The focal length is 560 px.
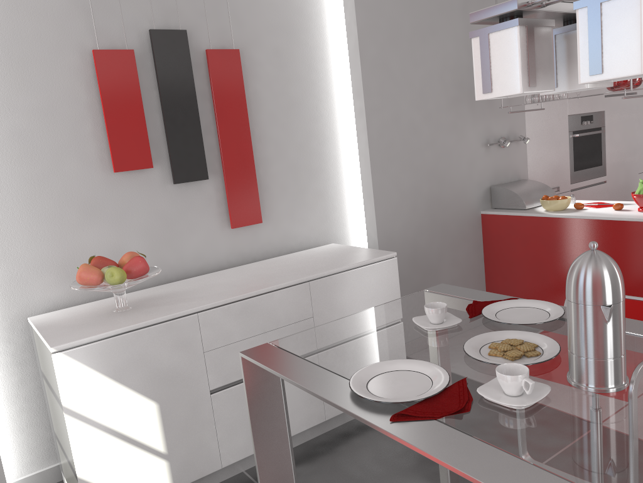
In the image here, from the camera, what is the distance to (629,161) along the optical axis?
545 centimetres

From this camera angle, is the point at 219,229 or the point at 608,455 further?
the point at 219,229

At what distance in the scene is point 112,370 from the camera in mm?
2277

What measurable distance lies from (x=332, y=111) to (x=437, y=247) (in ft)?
4.04

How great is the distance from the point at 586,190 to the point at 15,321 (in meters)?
4.61

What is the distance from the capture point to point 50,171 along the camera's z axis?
2705 mm

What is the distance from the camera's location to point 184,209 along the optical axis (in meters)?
3.11

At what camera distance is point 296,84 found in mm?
3458

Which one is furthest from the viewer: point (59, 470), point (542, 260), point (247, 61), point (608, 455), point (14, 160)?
point (542, 260)

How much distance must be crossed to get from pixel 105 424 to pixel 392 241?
6.99 feet

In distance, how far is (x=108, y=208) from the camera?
2874 mm

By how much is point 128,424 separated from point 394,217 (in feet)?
6.97

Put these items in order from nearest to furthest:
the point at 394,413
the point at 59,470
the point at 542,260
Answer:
the point at 394,413
the point at 59,470
the point at 542,260

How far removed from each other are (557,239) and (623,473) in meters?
3.16

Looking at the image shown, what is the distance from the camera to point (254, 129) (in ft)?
10.9

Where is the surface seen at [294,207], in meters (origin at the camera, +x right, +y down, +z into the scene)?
(-0.17, -0.22, 3.52)

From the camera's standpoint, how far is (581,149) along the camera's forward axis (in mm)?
4956

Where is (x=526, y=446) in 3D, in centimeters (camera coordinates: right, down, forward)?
(34, 34, 93)

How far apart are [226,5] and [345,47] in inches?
33.6

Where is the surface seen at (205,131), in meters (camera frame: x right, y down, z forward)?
(-0.65, -0.62, 3.14)

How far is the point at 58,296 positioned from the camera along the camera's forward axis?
2.77m

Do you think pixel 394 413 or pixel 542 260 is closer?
pixel 394 413
